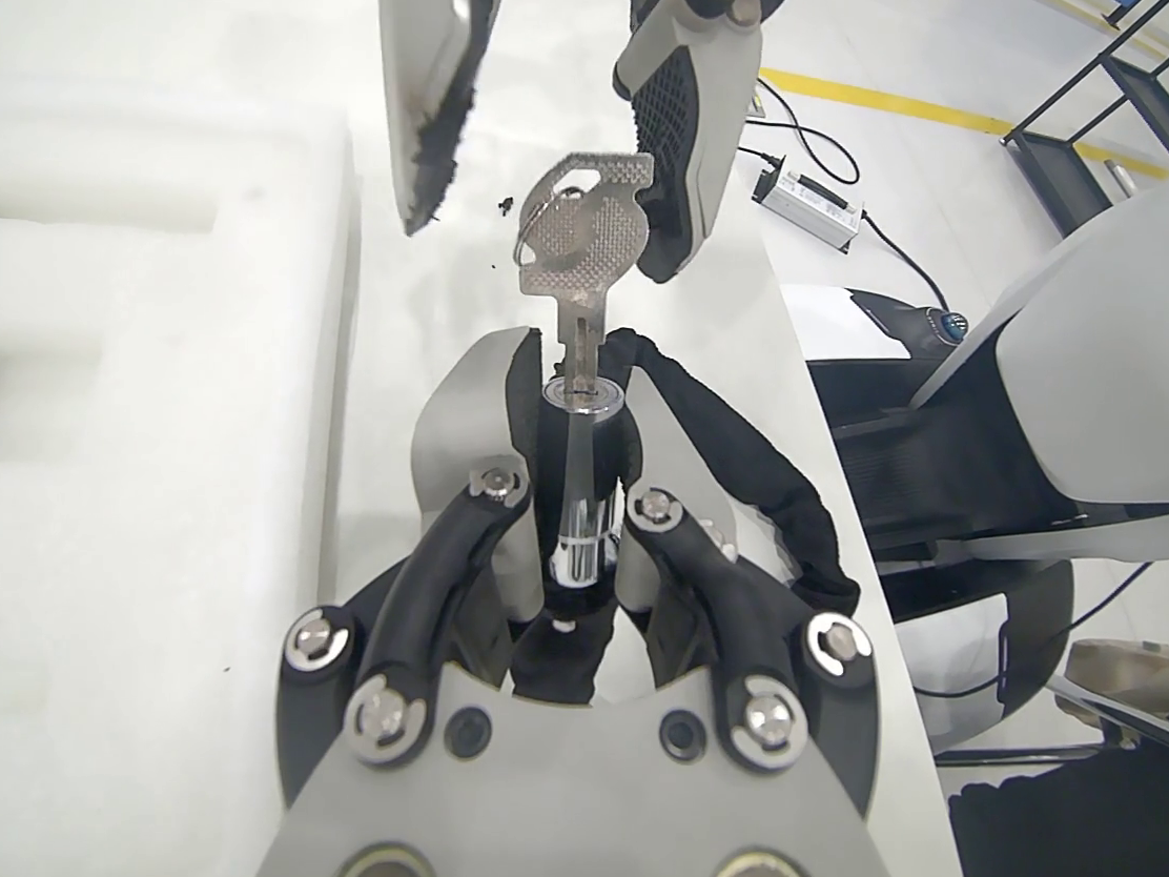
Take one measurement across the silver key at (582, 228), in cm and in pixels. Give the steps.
True size ≈ 3.9 cm
Opposite edges: (566, 355), (593, 154)
Apparent size = √((593 − 566)² + (355 − 154)²) = 203 px
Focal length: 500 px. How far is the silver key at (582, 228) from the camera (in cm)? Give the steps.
Distance = focal length × true size / apparent size = 500 × 3.9 / 203 = 9.6 cm
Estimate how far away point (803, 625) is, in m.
0.071
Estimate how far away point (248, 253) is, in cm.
20.1
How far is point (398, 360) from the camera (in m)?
0.237
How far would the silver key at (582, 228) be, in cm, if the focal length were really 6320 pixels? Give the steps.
Distance = focal length × true size / apparent size = 6320 × 3.9 / 203 = 121.4 cm
